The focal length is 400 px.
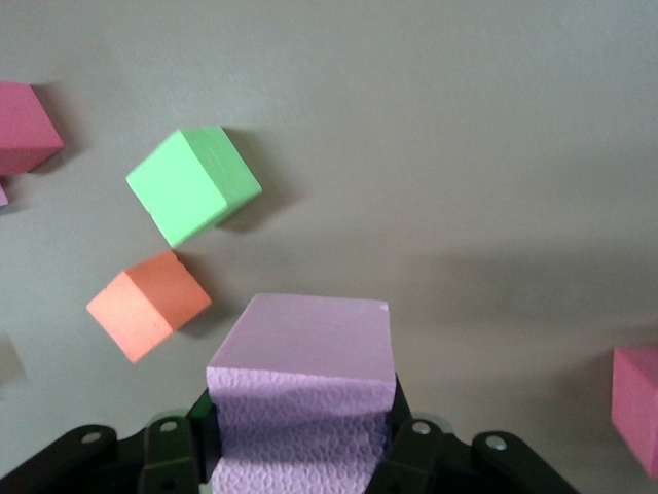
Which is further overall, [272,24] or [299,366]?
[272,24]

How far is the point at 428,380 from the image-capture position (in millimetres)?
334

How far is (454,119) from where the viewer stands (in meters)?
0.27

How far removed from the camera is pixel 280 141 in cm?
30.6

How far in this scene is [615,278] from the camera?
0.899ft

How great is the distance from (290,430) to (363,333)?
42mm

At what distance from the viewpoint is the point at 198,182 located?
26.7 centimetres

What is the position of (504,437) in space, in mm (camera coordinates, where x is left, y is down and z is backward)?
(-46, 50, -105)

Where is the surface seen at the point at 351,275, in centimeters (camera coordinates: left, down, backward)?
(-1.5, 1.9, -32.3)

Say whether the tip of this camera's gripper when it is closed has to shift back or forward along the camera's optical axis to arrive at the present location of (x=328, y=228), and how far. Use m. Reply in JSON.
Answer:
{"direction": "forward", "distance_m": 0.153}

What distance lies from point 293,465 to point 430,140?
0.737ft

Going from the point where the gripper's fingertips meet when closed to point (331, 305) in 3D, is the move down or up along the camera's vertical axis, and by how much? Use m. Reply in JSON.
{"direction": "up", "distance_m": 0.039}

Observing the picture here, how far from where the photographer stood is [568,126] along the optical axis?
0.837ft

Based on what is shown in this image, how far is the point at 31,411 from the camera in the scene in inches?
19.06

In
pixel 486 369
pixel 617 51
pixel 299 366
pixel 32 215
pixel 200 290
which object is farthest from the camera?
pixel 32 215

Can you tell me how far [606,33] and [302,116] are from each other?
0.648 ft

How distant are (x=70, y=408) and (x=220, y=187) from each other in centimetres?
37.9

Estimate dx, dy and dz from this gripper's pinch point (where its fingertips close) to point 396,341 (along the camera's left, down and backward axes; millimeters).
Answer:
(-64, 12, -167)

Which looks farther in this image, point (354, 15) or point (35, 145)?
point (35, 145)

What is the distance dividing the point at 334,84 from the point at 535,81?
132mm

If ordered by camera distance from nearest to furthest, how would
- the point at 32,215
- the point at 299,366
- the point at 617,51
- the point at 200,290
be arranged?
the point at 299,366 < the point at 617,51 < the point at 200,290 < the point at 32,215

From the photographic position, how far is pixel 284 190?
31.7 centimetres

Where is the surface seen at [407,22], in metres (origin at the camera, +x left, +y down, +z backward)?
(-0.050, -0.151, -0.261)

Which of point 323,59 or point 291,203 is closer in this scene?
point 323,59

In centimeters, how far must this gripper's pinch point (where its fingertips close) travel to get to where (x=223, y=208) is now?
15.3

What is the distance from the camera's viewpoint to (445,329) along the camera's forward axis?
1.039ft

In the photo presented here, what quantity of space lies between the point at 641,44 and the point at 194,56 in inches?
11.70
